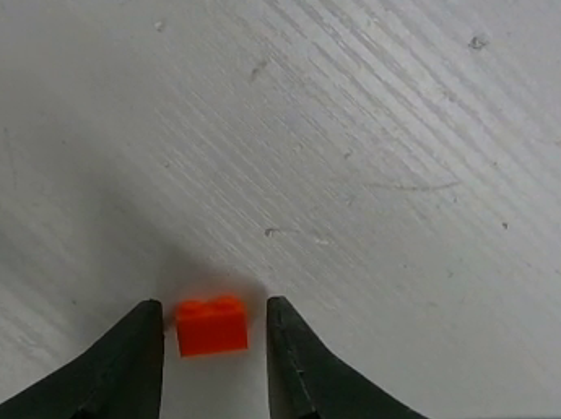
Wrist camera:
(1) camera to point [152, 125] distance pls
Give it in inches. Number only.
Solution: 5.5
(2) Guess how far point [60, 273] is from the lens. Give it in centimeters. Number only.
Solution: 14.3
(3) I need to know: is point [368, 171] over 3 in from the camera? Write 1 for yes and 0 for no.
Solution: 1
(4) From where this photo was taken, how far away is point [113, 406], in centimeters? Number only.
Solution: 9.0
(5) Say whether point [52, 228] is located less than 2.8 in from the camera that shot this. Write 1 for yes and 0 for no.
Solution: 0
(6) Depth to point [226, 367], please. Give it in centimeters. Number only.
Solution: 15.5
